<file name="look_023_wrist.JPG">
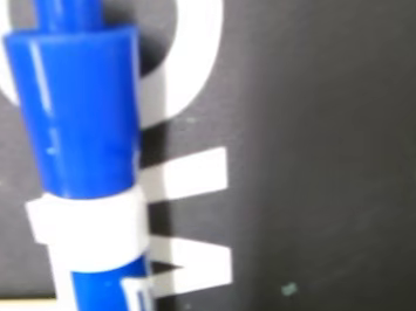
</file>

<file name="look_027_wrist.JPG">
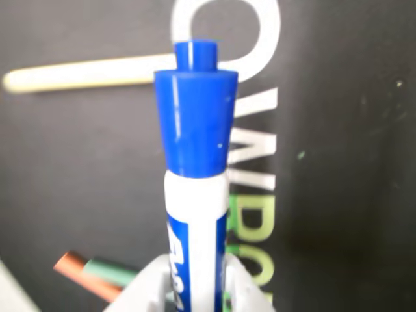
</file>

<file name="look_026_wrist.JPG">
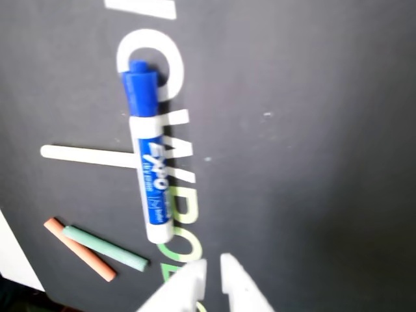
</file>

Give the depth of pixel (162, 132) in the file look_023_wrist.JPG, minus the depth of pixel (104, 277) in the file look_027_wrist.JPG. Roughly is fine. -8cm
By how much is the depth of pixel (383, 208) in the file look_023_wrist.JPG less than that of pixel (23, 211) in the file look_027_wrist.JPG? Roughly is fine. 7cm
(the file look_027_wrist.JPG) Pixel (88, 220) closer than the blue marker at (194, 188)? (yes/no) no
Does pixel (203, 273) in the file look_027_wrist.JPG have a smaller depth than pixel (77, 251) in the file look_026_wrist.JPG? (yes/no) yes
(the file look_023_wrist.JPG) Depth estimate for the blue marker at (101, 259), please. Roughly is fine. 6cm
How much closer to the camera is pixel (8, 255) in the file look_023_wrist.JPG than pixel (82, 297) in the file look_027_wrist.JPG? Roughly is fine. 11cm
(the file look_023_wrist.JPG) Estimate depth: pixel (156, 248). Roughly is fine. 8cm
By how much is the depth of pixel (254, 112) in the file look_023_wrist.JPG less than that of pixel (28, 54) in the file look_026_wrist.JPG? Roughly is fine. 7cm
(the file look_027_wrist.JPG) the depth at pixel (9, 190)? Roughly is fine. 14cm
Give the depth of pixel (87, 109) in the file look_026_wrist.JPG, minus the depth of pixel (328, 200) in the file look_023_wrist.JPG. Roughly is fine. 7cm
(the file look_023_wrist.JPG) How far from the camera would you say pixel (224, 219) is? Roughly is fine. 8cm
